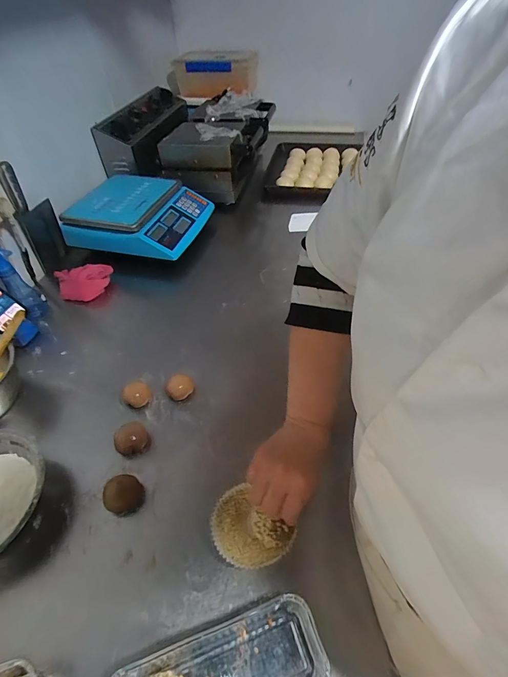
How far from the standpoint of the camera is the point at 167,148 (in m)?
0.93

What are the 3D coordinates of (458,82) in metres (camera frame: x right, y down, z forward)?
(0.120, -0.150, 0.197)

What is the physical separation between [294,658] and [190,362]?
1.425 ft

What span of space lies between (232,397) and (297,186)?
813mm

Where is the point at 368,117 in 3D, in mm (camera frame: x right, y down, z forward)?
(486, -938, 1422)

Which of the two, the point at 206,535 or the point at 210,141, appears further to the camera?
the point at 210,141

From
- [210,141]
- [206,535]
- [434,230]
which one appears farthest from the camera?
[210,141]

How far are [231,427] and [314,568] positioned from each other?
0.22 metres

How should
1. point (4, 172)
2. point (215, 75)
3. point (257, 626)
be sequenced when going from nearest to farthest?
point (257, 626), point (4, 172), point (215, 75)

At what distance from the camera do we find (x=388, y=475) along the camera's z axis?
0.23 meters

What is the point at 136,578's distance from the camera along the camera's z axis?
40.5 cm

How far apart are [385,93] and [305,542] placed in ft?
5.26

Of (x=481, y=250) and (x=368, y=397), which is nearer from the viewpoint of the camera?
(x=481, y=250)

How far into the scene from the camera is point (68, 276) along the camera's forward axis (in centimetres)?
77.0

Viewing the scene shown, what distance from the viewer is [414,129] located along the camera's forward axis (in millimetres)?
221

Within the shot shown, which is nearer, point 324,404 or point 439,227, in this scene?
point 439,227

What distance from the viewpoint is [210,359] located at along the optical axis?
0.63 m

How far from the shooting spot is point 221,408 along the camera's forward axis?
0.56m

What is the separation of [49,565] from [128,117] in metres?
1.14

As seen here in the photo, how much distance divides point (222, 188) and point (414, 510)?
1031 mm

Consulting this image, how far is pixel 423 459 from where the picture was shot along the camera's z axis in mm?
200

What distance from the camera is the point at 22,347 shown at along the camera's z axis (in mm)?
655

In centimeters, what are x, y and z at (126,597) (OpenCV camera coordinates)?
(-15.0, 30.3, 39.3)
